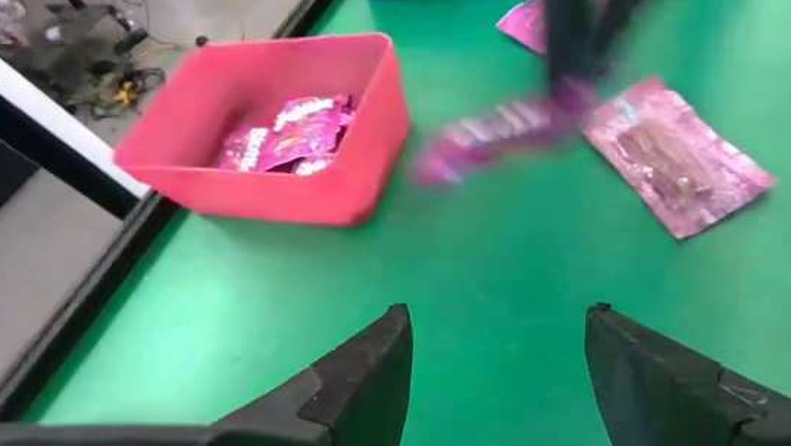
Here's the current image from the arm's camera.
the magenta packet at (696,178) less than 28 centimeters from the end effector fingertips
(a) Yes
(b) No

a

